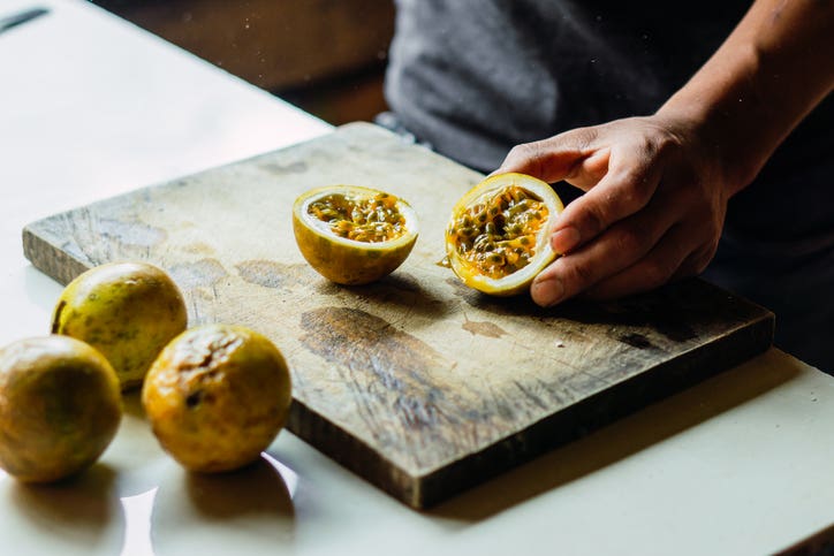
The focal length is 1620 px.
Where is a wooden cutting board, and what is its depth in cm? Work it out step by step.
Pixel: (403, 330)
Edges: (29, 227), (766, 348)
Size in the image = sqrt((766 - 29)**2 + (348 - 227)**2) = 747 px
True size ~ 39.1 cm
Distance from the camera = focal length * true size / size in the image = 1620 * 39.1 / 747 = 84.8 cm
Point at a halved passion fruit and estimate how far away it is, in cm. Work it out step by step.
Pixel: (502, 233)
Edges: (472, 287), (533, 177)
Size in the image = sqrt((533 - 472)**2 + (287 - 177)**2) = 126 px
True size ~ 6.9 cm
Distance from the camera = focal length * true size / size in the image = 1620 * 6.9 / 126 = 88.7 cm
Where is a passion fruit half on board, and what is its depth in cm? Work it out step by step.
Pixel: (354, 233)
Edges: (293, 223), (415, 241)
Size in the image = sqrt((415 - 293)**2 + (241 - 223)**2) = 123 px
True size ~ 6.8 cm
Distance from the camera = focal length * true size / size in the image = 1620 * 6.8 / 123 = 89.6 cm
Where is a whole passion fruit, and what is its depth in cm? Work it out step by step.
Pixel: (217, 397)
Edges: (168, 452), (267, 339)
Size in the image = sqrt((267 - 168)**2 + (452 - 339)**2) = 150 px
True size ~ 6.8 cm
Distance from the camera = focal length * true size / size in the image = 1620 * 6.8 / 150 = 73.4 cm
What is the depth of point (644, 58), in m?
1.09
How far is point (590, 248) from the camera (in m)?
0.87
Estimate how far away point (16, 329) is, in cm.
86.0
